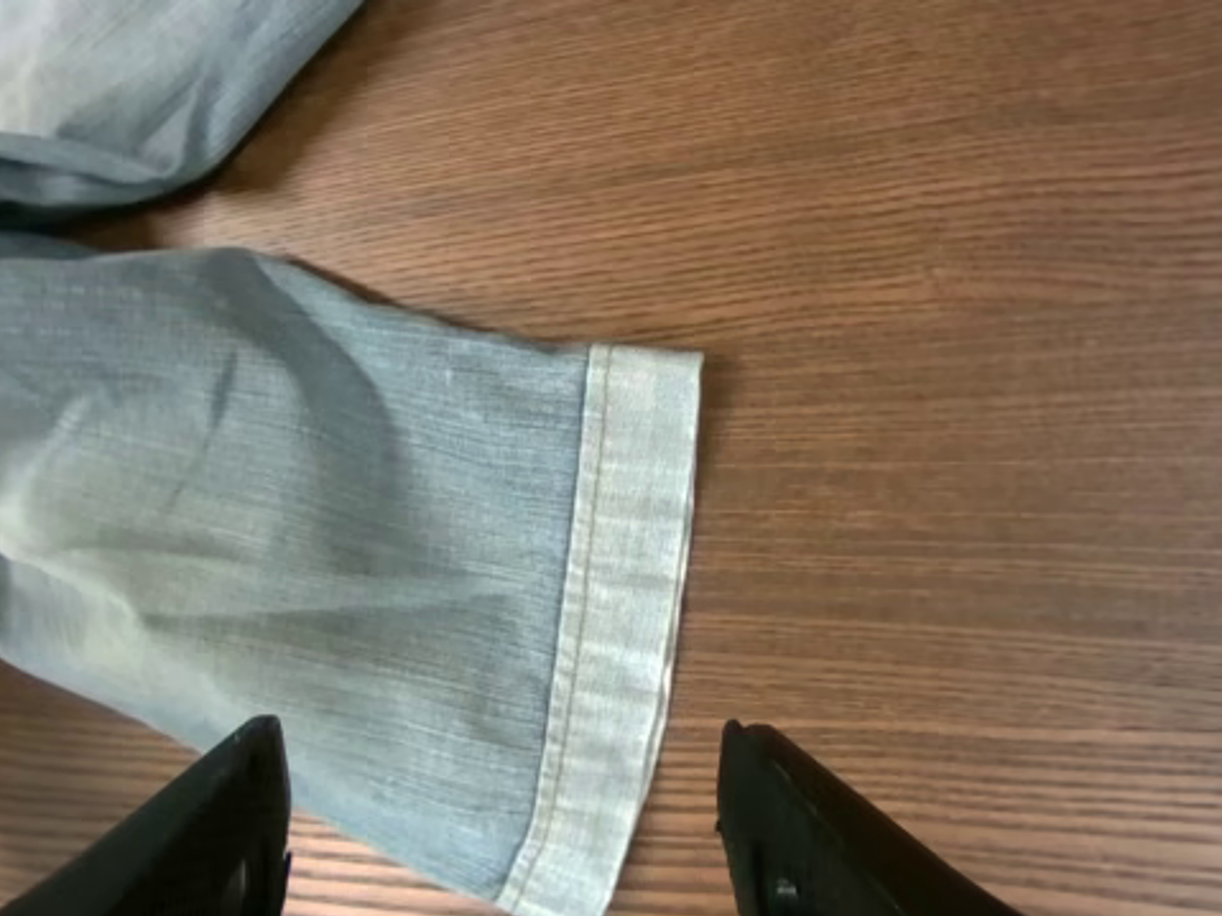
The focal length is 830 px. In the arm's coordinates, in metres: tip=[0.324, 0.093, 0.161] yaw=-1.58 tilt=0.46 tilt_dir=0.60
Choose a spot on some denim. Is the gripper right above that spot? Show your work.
Denim: pixel (256, 496)
Spot straight below the gripper: (672, 538)
Gap right in the picture ≈ -0.150 m
Gap up in the picture ≈ 0.008 m
Picture right, in the arm's axes = (cos(yaw), sin(yaw)) = (cos(-1.58), sin(-1.58)) = (-0.009, -1.000)
Picture up, in the arm's axes = (-sin(yaw), cos(yaw)) = (1.000, -0.009)
Move = gap right * picture right + gap up * picture up = -0.150 * (-0.009, -1.000) + 0.008 * (1.000, -0.009) = (0.009, 0.150) m
New position = tip + move = (0.324, 0.093) + (0.009, 0.150) = (0.333, 0.243) m
Distance to move = sqrt(0.009^2 + 0.150^2) = 0.150 m
Lined up (within 0.02 m)? 0.150 >= 0.02, so no
